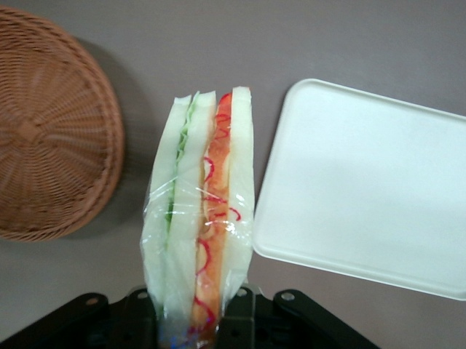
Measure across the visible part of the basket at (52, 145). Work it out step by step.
True span ≈ 25.7 cm
Edge pixels: (62, 30), (62, 235)
Span in the image = 235 - 30 = 205 px
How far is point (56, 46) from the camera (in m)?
0.33
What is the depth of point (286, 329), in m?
0.10
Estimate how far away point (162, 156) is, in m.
0.15
